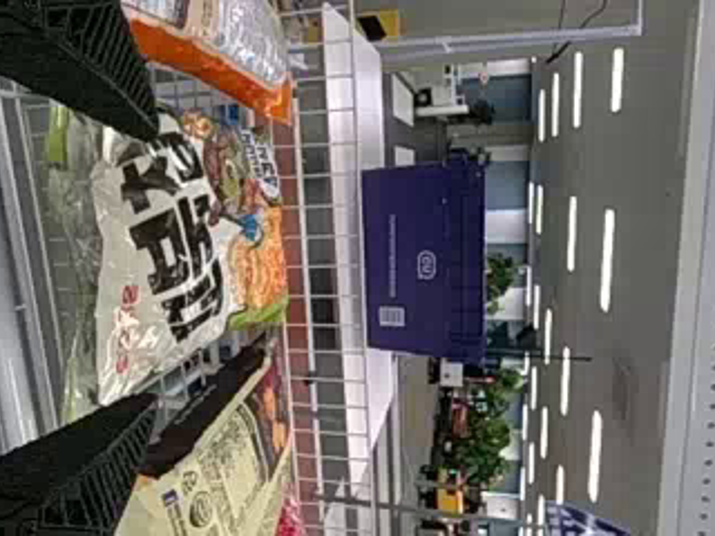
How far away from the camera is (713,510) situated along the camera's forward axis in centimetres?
39.3

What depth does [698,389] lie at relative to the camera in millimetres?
376

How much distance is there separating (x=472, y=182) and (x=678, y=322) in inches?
33.03

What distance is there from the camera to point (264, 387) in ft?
1.168

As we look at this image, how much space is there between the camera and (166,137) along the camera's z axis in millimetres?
236

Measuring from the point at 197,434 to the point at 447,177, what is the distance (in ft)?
3.331

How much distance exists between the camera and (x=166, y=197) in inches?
9.23

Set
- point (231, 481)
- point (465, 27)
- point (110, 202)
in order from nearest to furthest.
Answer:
point (110, 202), point (231, 481), point (465, 27)

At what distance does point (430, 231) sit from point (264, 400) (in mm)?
938

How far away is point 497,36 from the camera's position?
55.94 inches

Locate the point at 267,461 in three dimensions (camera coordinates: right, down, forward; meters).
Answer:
(-0.063, 0.134, 0.335)

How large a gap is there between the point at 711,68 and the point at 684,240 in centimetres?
12.1

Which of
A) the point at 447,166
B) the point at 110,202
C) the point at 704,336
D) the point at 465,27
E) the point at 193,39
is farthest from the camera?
the point at 465,27

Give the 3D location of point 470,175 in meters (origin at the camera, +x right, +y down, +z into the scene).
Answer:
(0.271, -0.223, 1.165)

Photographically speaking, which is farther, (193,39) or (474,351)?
(474,351)

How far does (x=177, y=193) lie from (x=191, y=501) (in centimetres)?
15.9

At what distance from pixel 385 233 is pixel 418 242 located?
0.092 meters

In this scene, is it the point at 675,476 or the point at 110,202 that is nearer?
the point at 110,202

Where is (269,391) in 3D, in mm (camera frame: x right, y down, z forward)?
(-65, 92, 358)

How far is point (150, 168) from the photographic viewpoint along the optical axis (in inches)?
8.96

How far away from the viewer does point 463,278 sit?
122.8cm

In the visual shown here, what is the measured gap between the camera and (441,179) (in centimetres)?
119.3

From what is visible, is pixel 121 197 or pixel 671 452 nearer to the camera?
pixel 121 197
